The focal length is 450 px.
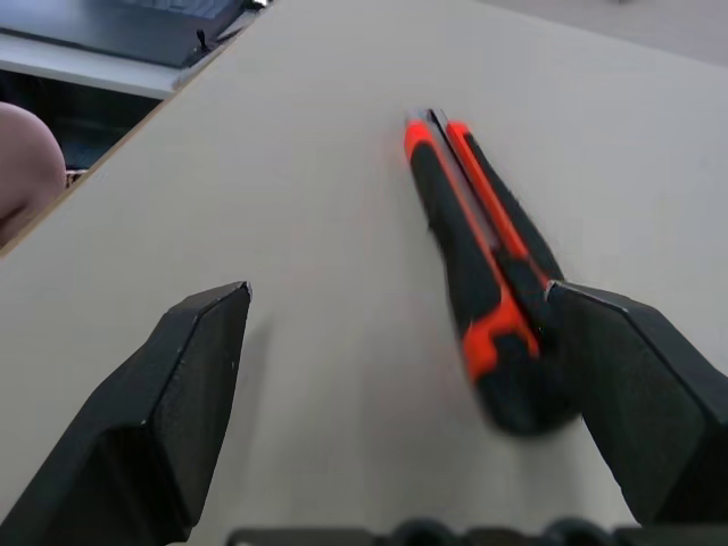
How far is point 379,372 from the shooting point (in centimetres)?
12.2

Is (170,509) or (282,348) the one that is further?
(282,348)

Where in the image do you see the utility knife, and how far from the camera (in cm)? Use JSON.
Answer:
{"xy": [482, 273], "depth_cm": 13.8}

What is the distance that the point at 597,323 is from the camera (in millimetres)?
83

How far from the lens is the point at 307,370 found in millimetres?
119

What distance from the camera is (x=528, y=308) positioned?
12.8cm

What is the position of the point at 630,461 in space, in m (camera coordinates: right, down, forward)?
(0.043, 0.030, 0.072)

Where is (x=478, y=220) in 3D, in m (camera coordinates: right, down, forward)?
(0.040, -0.019, 0.156)

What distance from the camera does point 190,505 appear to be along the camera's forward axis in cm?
6.7

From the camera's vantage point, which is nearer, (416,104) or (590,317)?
(590,317)

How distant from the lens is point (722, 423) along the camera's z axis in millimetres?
57

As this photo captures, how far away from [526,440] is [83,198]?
0.156 m

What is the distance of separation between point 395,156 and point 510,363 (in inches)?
4.18

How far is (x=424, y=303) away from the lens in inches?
5.54

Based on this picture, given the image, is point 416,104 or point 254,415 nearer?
point 254,415

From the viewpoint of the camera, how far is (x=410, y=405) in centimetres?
11.7

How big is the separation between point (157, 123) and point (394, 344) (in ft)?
0.449

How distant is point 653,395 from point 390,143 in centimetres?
15.3
